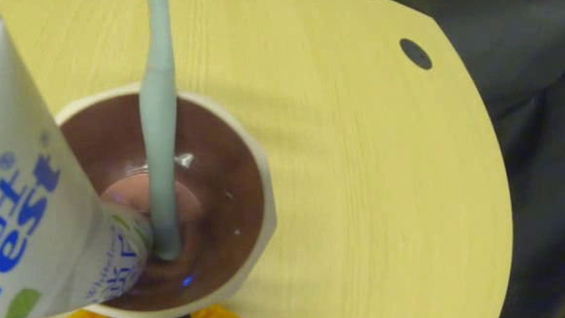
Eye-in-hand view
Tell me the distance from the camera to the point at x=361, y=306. ~20.4 centimeters
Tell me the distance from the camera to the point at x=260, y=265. ~18.9 centimeters
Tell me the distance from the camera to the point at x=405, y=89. ~33.0 centimeters
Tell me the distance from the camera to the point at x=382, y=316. ~20.8 centimeters
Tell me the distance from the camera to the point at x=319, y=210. ~22.3 centimeters
